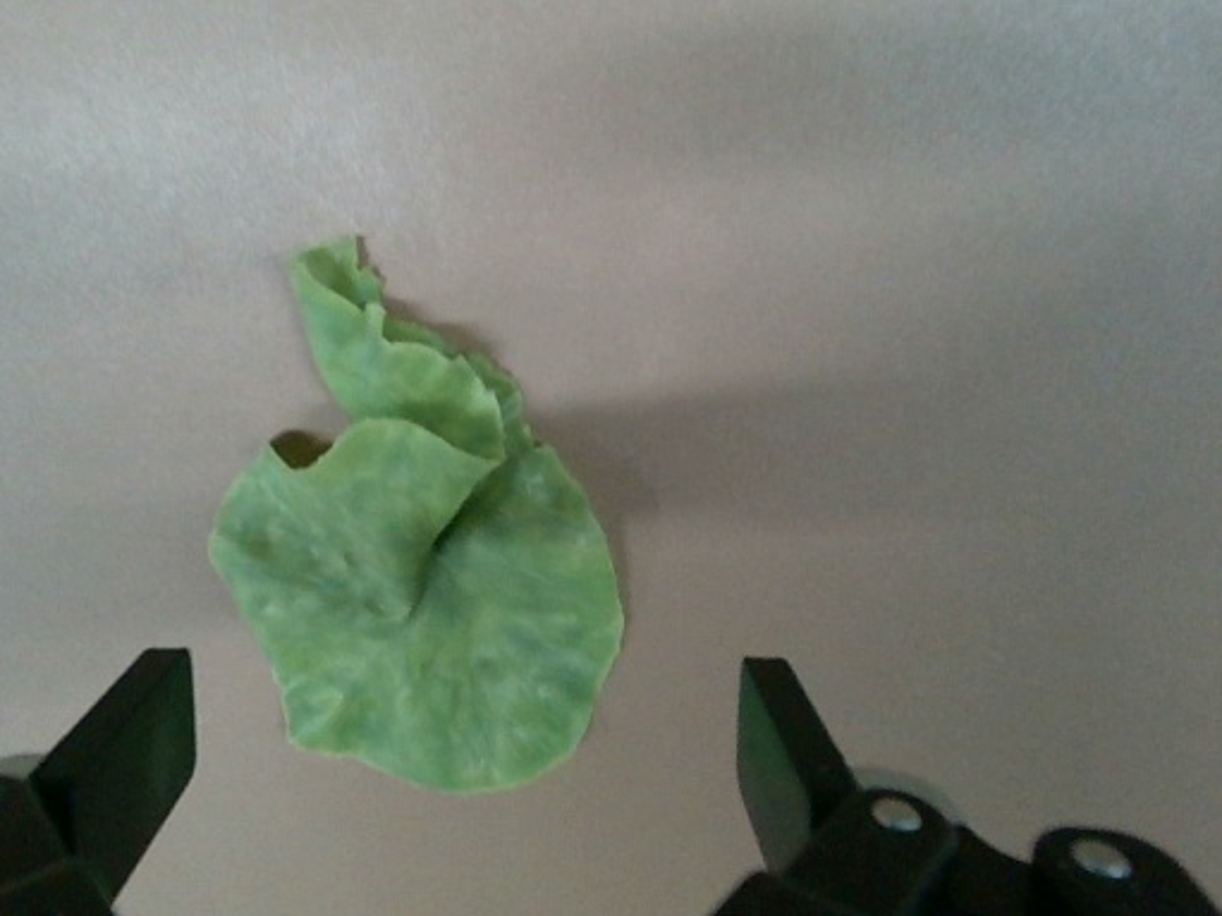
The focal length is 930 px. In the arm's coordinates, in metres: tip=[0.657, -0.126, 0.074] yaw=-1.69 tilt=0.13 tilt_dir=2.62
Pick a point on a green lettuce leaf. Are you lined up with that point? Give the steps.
Green lettuce leaf: pixel (419, 575)
Spot straight below the gripper: (500, 539)
Gap right in the image ≈ -0.021 m
Gap up in the image ≈ -0.010 m
Image right, in the arm's axes = (cos(yaw), sin(yaw)) = (cos(-1.69), sin(-1.69)) = (-0.119, -0.993)
Image up, in the arm's axes = (-sin(yaw), cos(yaw)) = (0.993, -0.119)
Move = gap right × image right + gap up × image up = -0.021 × (-0.119, -0.993) + (-0.010) × (0.993, -0.119) = (-0.007, 0.022) m
Target = tip + move = (0.657, -0.126) + (-0.007, 0.022) = (0.650, -0.104) m
Length of the move = √((-0.007)² + 0.022²) = 0.023 m
Lined up (within 0.02 m)? 0.023 ≥ 0.02, so no
